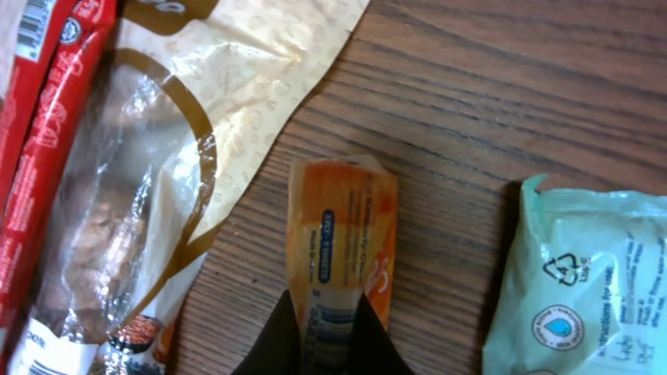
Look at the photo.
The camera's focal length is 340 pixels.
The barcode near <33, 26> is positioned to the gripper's left.
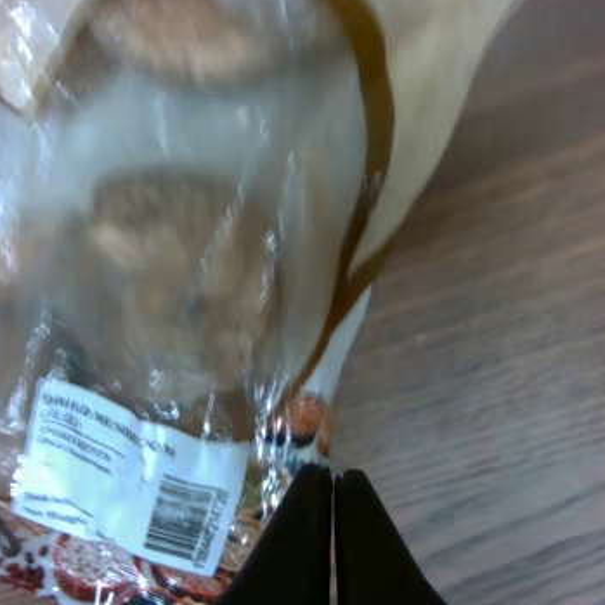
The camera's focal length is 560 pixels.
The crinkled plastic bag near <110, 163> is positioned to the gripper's left.
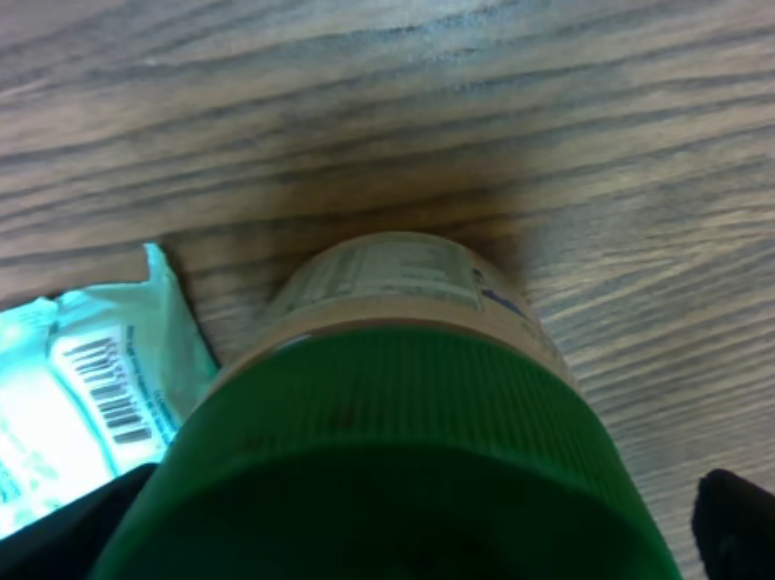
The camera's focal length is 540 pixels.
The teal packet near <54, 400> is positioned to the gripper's left.
